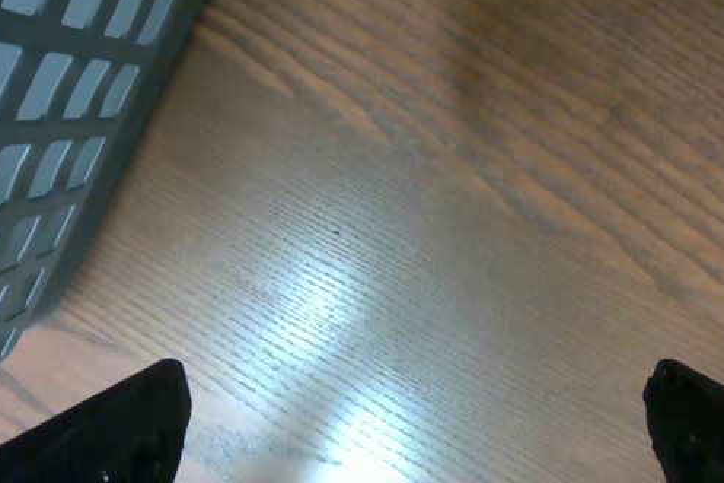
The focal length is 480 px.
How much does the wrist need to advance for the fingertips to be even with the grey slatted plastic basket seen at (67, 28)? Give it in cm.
9.5
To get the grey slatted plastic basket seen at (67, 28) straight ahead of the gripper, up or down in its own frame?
up
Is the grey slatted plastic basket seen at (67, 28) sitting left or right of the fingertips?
left
